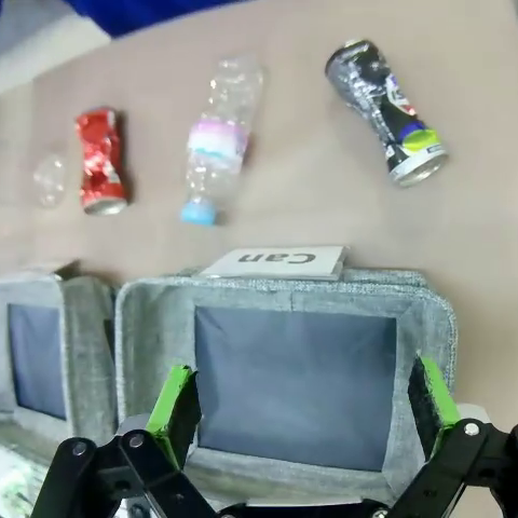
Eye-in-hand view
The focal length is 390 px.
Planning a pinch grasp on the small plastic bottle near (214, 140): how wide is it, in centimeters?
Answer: 5.6 cm.
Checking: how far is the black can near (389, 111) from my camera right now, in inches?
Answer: 12.0 in.
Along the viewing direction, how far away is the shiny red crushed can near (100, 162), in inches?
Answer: 15.6 in.
